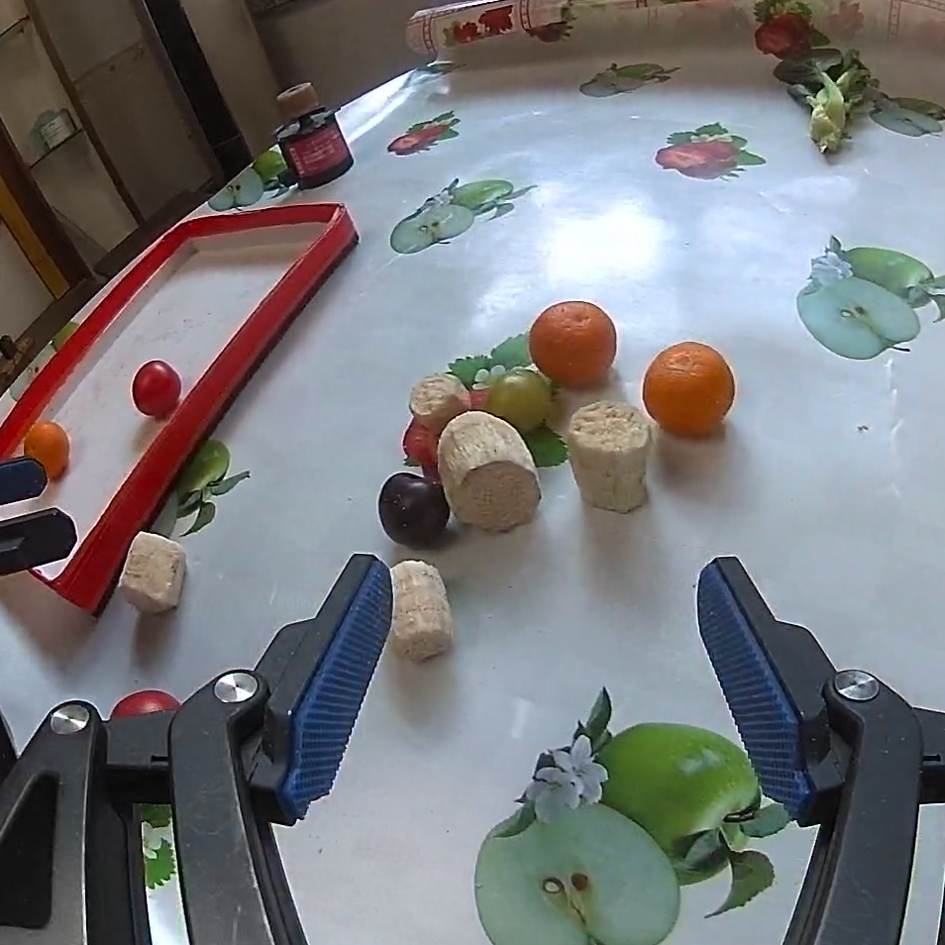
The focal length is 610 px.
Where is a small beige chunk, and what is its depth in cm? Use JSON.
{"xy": [483, 458], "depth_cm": 20.3}
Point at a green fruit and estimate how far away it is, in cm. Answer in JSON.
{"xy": [572, 891], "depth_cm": 13.3}
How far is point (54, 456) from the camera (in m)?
0.292
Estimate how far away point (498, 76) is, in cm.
59.8
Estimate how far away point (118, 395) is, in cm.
34.6
